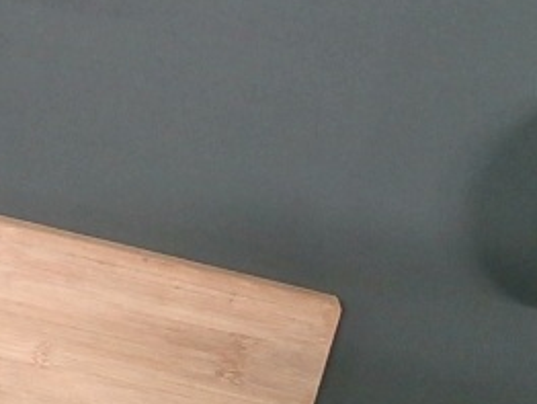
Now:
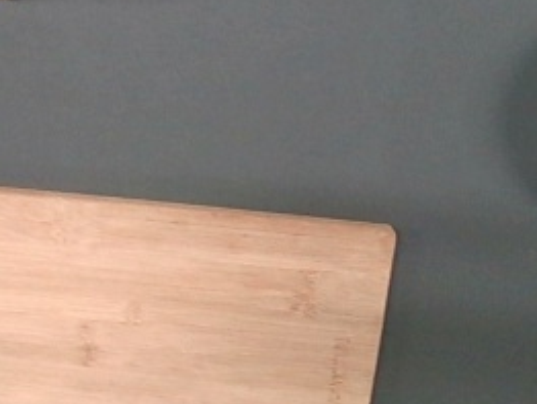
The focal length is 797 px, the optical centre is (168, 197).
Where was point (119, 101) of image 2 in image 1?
[57, 119]
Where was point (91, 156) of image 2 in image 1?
[18, 176]
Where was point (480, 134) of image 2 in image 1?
[447, 212]
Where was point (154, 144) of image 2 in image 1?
[90, 172]
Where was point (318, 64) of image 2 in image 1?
[282, 111]
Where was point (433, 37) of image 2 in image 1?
[410, 100]
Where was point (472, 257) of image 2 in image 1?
[420, 343]
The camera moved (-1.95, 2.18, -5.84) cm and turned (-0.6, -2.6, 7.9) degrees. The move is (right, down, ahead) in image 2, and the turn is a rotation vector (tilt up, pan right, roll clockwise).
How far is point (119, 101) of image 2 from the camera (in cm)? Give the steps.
Match in image 1: (57, 119)
Lens distortion: small
Without the rotation = (57, 119) rotated by (0.6, 2.6, -7.9) degrees = (83, 124)
Shift in x = 83 - 119 = -36 px
Pixels from centre = 83 - 168 = -85 px
Depth = (focal length × move right - pixels from centre × move ahead) / shift = (797 × (-1.95) - (-85) × (-5.84)) / (-36) = (-1554.15 - 496.4) / (-36) = -2050.55 / (-36) = 57.0 cm
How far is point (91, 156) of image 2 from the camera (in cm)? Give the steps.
Match in image 1: (18, 176)
Lens distortion: small
Without the rotation = (18, 176) rotated by (0.6, 2.6, -7.9) degrees = (53, 186)
Shift in x = 53 - 91 = -38 px
Pixels from centre = 53 - 168 = -115 px
Depth = (focal length × move right - pixels from centre × move ahead) / shift = (797 × (-1.95) - (-115) × (-5.84)) / (-38) = (-1554.15 - 671.6) / (-38) = -2225.75 / (-38) = 58.6 cm
